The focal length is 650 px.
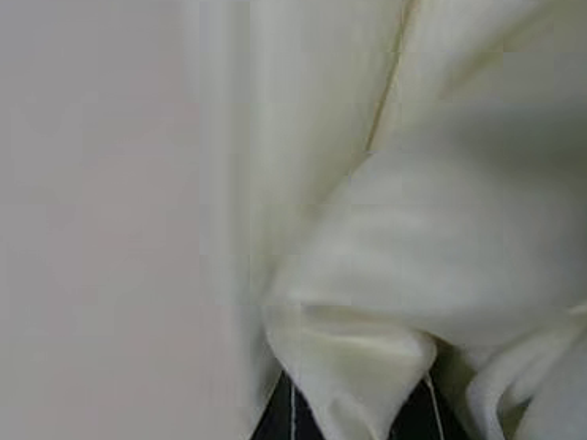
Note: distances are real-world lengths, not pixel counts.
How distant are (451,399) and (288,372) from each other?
2.0cm

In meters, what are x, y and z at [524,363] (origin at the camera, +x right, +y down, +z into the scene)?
(0.026, 0.016, 0.072)

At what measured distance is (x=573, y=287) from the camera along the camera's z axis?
0.067 m

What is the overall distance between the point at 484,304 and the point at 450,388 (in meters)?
0.014

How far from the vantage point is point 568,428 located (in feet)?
0.225

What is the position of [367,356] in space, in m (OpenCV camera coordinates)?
(0.009, 0.016, 0.074)

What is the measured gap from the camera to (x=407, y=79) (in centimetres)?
7.9

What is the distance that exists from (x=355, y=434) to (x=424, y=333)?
0.014 m

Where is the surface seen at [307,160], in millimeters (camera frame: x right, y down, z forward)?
(2, -8, 86)

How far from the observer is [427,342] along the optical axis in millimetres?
73

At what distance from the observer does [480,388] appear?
74 mm

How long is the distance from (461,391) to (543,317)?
14 millimetres

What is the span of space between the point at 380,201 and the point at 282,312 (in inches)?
0.71

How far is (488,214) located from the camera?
0.066 metres

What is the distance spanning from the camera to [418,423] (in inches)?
2.77

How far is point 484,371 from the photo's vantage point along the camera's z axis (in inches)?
2.93

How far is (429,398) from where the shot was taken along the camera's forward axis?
0.073 metres
